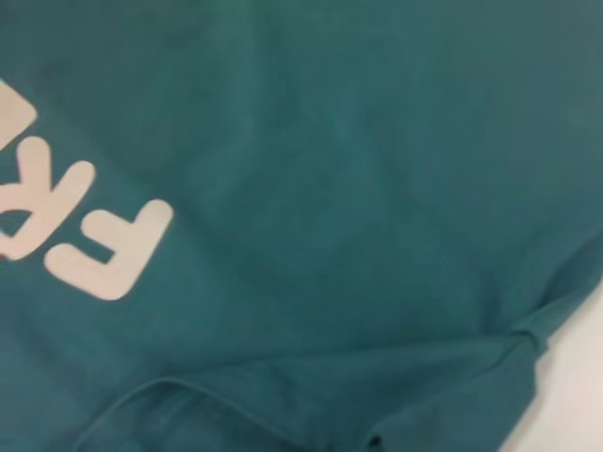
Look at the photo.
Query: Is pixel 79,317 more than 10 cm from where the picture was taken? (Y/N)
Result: Y
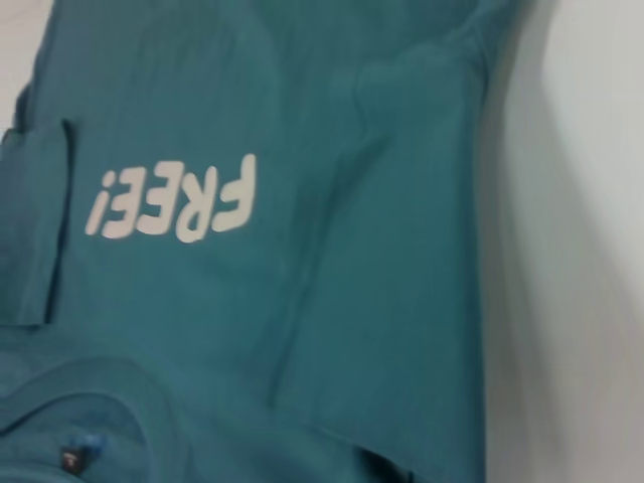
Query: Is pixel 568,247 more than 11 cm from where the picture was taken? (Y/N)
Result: Y
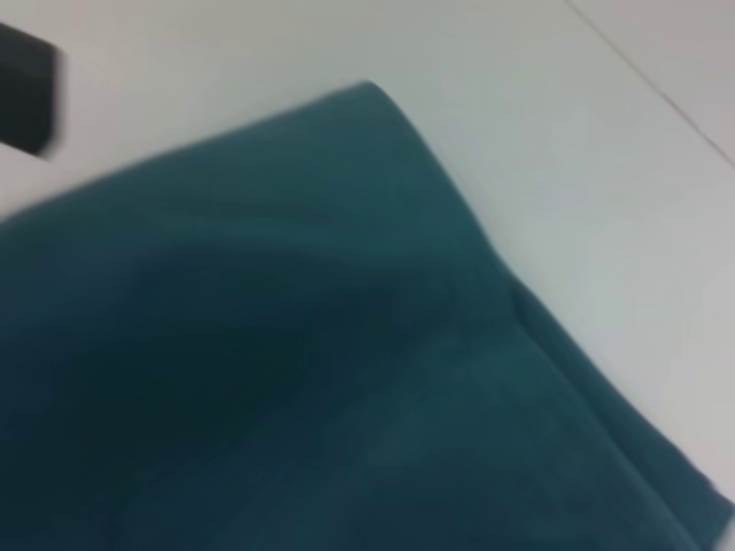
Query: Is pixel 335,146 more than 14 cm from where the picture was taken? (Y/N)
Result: Y
